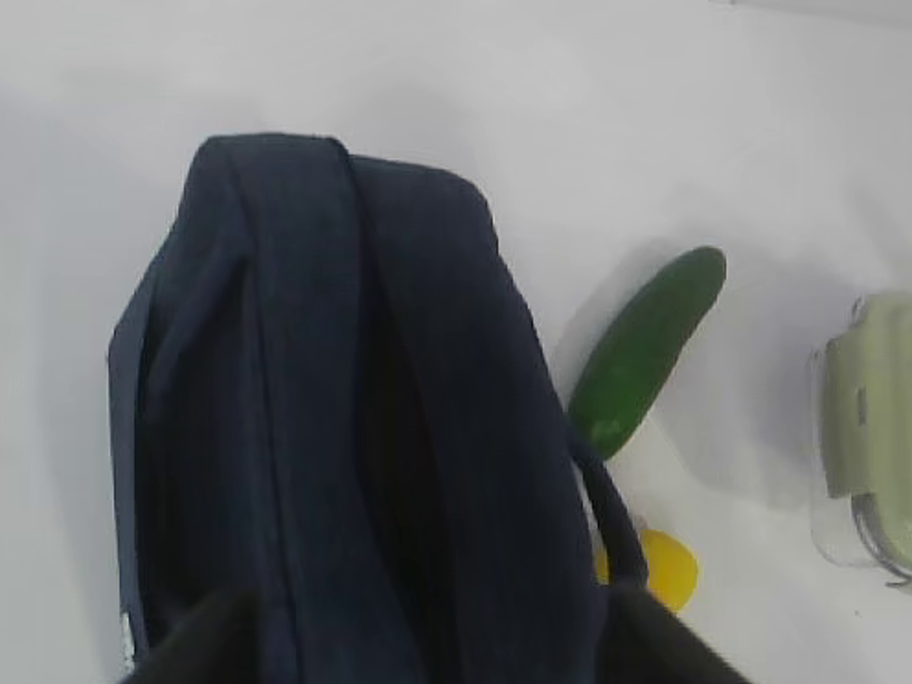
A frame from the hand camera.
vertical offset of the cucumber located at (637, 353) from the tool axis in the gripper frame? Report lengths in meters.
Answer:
down 0.072 m
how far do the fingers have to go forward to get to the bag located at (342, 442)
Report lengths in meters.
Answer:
0.124 m
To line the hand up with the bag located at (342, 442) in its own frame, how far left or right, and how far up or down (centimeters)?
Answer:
left 2.2 cm and down 2.2 cm
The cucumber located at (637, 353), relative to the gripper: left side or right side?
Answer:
right
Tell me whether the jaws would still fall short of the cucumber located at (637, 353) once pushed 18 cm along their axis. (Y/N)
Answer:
Y
